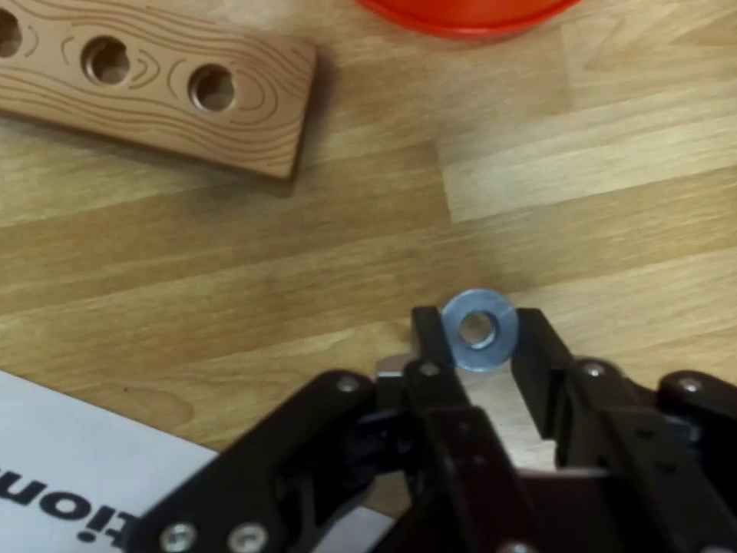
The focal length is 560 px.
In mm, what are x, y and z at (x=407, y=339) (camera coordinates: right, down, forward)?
(12, 20, 177)

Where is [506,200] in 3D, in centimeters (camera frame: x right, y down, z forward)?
(4.3, -2.4, 17.5)

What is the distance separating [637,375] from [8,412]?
0.622 ft

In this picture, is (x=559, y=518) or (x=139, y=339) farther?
(x=139, y=339)

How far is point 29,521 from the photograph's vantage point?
4.92 inches

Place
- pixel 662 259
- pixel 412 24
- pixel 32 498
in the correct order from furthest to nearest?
pixel 662 259
pixel 412 24
pixel 32 498

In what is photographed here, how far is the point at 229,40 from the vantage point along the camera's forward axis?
15.8 centimetres

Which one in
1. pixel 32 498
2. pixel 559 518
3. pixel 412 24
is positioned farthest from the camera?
pixel 412 24

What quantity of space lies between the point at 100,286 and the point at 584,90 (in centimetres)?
15.9

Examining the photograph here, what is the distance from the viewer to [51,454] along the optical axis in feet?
0.486

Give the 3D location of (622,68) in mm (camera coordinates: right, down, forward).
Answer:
(78, -64, 172)

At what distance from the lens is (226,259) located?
0.173 m

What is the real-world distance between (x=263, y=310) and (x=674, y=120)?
141 millimetres

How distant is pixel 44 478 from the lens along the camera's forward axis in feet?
0.456

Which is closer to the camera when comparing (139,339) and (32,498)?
(32,498)

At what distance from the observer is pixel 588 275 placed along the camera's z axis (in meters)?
0.179

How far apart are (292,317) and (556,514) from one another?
107mm

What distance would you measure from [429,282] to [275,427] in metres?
0.084

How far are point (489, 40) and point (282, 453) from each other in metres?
0.134

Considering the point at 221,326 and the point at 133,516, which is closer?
the point at 133,516

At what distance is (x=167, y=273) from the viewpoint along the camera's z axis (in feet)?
0.565

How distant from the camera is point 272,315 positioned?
0.574 ft

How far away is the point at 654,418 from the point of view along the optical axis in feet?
0.330
